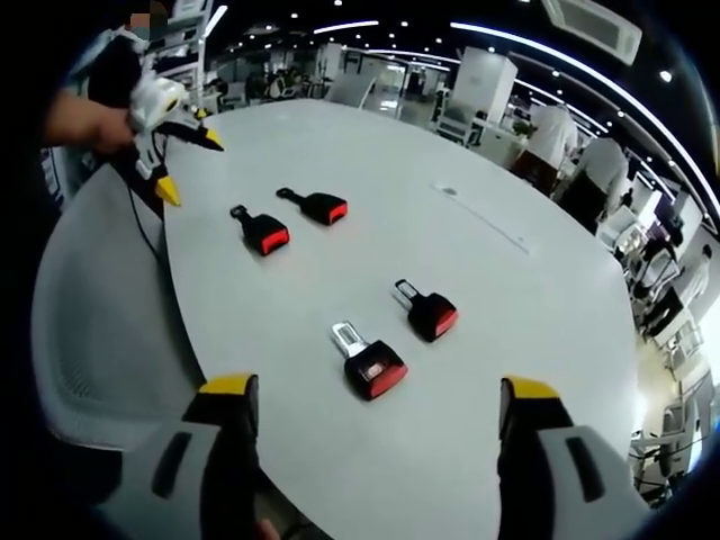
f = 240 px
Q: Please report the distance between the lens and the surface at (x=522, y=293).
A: ~34.1 cm.
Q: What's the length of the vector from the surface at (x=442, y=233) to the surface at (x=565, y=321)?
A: ~28.9 cm.
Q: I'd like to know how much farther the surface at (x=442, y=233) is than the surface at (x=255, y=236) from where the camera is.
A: ~11.6 cm.
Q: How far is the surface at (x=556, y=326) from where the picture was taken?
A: ~30.2 cm.
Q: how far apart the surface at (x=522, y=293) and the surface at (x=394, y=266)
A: ~22.9 cm.
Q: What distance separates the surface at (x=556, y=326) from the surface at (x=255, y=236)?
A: ~49.0 cm.
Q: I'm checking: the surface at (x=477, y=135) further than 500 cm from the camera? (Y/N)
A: N.
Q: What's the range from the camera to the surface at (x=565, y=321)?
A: ~31.4 cm.
